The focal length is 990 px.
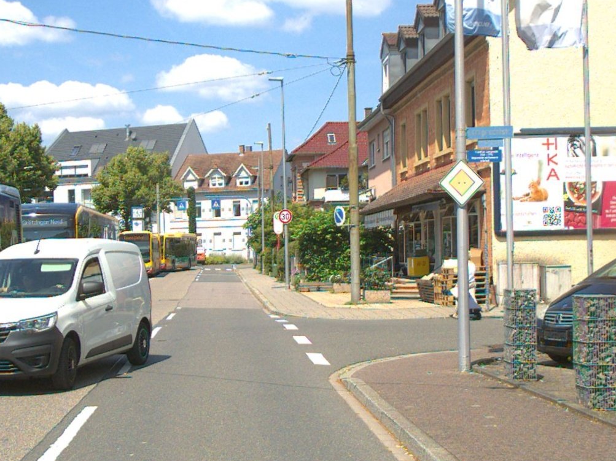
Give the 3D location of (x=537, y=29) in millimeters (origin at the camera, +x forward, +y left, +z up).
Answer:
(15415, -3472, 2914)

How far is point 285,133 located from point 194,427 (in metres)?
34.0

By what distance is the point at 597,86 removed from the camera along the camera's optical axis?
93.2ft

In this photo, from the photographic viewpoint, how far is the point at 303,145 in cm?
7871

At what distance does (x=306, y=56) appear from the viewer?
28383mm

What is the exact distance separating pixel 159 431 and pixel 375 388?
3.19 meters

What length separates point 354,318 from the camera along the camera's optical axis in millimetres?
25284

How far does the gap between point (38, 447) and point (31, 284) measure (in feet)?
19.7

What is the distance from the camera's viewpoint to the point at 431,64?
3341 cm

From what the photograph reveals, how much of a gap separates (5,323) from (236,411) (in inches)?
125

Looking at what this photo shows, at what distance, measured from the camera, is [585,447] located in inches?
304

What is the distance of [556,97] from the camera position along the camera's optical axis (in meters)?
28.3

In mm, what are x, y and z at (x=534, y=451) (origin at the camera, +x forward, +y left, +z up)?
(7417, -1677, -1567)

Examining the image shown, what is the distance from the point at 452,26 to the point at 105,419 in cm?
750

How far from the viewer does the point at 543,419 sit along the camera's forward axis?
8.92 m

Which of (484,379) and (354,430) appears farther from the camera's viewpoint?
(484,379)

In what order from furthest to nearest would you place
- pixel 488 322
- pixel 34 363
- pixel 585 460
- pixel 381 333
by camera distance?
pixel 488 322
pixel 381 333
pixel 34 363
pixel 585 460

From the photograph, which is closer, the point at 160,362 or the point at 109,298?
the point at 109,298

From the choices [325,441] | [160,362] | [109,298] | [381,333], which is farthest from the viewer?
[381,333]

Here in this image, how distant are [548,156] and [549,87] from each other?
184 cm

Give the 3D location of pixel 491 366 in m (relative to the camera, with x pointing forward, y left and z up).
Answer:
(13.10, -2.39, -1.71)

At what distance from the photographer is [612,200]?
28312 millimetres

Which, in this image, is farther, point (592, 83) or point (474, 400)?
point (592, 83)
